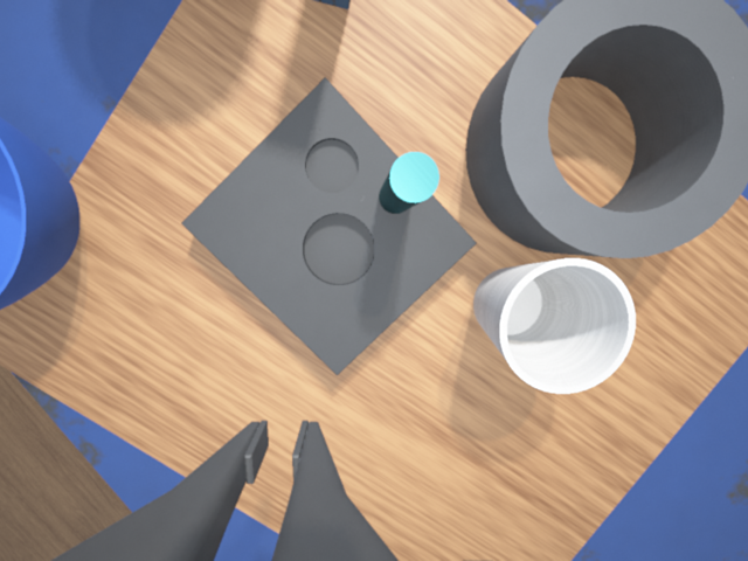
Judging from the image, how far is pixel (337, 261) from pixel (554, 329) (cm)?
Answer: 12.2
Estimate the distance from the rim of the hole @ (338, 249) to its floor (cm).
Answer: 0.7
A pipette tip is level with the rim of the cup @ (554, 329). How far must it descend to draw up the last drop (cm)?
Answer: 5.6
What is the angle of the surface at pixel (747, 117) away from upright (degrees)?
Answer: 90
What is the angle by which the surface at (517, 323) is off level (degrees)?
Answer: 0
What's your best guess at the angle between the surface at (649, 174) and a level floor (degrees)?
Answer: 90
